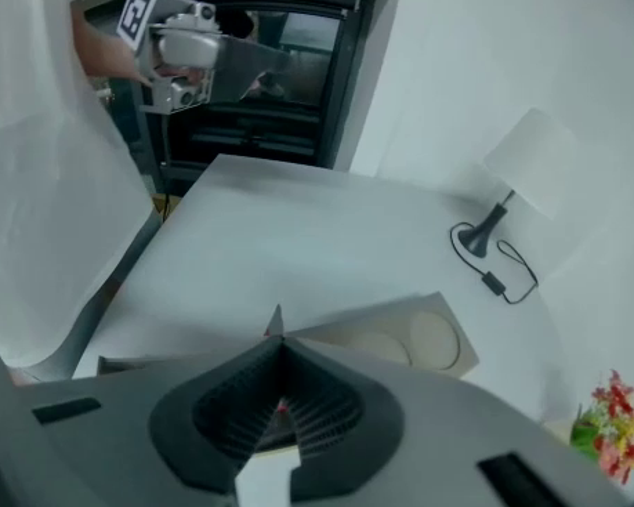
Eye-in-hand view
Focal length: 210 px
Say the depth of the point at <322, 46>. No need to be exact.
Answer: 37 inches
Which object, the point at <343, 227> or the point at <431, 177>, has more distance to the camera?
Answer: the point at <431, 177>
What's the depth to the point at <152, 154>? No need to be exact.
Answer: 32 inches
What's the camera depth reading for the point at <218, 176>? No need to be exact.
Answer: 19 inches
From the camera, how far is the point at <270, 137>? No need to be exact.
Answer: 46 inches
What is the direct line distance between the point at <303, 75> and the point at <152, 154>? No need to be exact.
Answer: 42 inches
Depth reading at the point at <303, 75>? No need to be exact.
Answer: 43 inches
